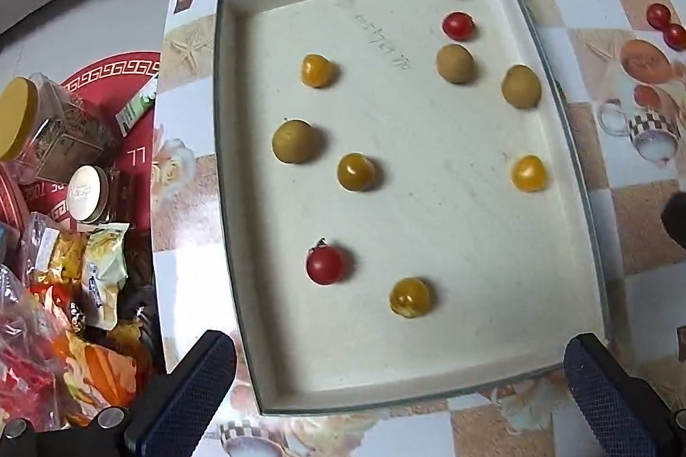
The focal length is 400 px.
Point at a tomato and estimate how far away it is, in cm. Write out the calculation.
Pixel: (325, 265)
Edges: (311, 248), (341, 280)
Span in the image = √((341 - 311)² + (280 - 248)²) = 44 px
Real span ≈ 2.5 cm
Depth = focal length · real span / span in the image = 400 · 2.5 / 44 = 22.7 cm
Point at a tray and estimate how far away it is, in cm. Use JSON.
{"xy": [579, 192], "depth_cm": 21.3}
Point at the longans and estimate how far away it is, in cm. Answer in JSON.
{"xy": [296, 141], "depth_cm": 22.6}
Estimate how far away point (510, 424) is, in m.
0.221
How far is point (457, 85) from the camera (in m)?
0.251
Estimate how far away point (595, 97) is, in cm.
25.1
